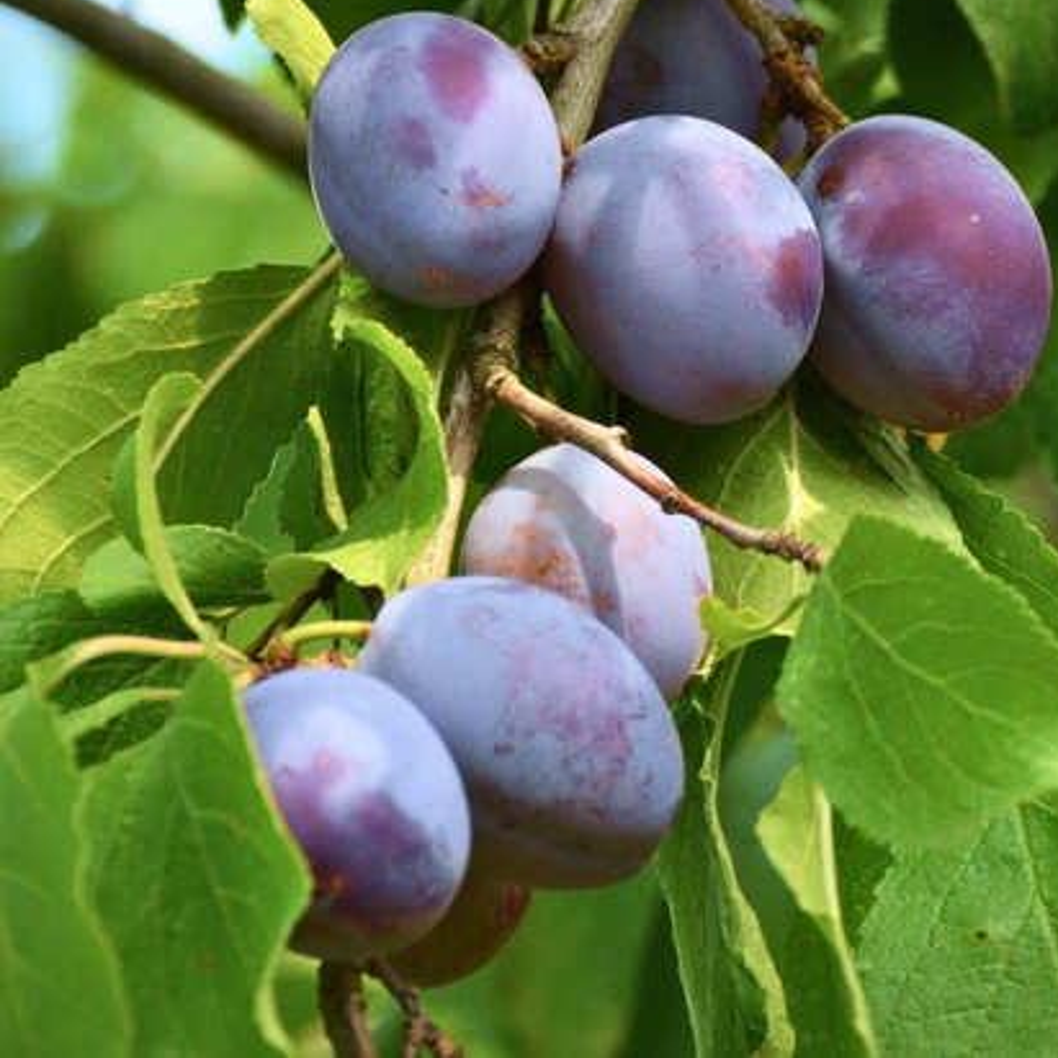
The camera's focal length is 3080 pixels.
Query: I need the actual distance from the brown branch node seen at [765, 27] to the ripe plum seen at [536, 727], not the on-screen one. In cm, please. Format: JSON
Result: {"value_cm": 13.9}
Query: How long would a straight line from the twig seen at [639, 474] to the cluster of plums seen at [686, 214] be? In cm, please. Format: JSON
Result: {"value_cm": 4.6}
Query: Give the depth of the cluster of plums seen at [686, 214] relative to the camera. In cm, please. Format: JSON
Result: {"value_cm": 37.7}
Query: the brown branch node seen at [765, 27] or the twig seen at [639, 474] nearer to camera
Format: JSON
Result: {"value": "twig"}
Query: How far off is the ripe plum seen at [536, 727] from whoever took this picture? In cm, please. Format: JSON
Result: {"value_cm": 32.2}
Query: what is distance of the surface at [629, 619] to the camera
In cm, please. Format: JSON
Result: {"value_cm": 35.5}
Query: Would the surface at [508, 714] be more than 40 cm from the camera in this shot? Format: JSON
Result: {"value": false}
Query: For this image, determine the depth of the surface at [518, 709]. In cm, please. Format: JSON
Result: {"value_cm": 32.2}
